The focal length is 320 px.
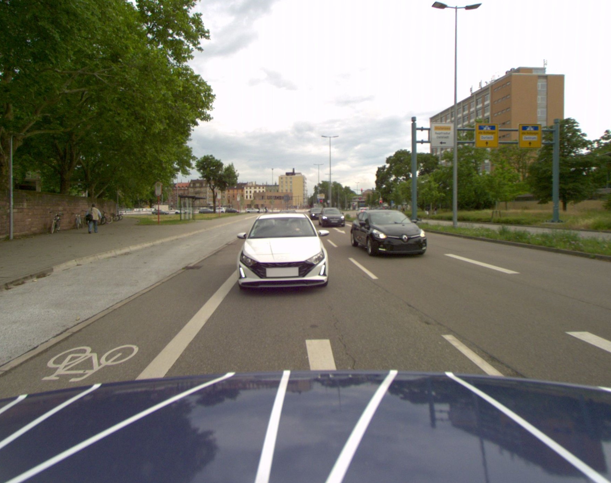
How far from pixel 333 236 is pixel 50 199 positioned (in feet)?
51.7

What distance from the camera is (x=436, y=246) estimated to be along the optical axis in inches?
515

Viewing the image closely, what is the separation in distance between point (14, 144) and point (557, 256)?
22.2 metres

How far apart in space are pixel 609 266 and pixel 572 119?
38242 millimetres

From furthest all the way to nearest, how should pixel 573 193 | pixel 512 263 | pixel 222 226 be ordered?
pixel 573 193
pixel 222 226
pixel 512 263

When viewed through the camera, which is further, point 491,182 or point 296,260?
point 491,182

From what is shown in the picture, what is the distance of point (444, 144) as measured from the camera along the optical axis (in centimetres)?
2243

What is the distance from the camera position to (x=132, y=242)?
46.0 feet

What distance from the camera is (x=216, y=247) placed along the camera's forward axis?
14530mm

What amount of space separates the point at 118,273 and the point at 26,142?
46.9 ft

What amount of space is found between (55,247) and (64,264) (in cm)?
420

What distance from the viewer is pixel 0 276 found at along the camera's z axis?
7.07 metres

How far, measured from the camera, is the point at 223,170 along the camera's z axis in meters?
57.1

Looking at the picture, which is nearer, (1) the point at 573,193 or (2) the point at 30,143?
(2) the point at 30,143

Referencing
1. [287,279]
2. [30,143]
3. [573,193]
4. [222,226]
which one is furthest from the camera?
[573,193]

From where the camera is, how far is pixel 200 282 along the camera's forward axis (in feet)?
24.8

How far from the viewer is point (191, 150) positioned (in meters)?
28.0

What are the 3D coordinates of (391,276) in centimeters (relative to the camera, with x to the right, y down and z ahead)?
(200, 80, 774)

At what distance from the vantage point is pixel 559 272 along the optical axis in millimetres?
7847

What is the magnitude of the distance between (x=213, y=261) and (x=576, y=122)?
44.2 meters

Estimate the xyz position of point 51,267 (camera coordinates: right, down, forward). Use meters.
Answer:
(-6.87, 0.68, 8.20)

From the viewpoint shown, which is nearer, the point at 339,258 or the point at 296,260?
the point at 296,260

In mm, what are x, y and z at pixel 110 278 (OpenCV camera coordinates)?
(-4998, 935, 7888)
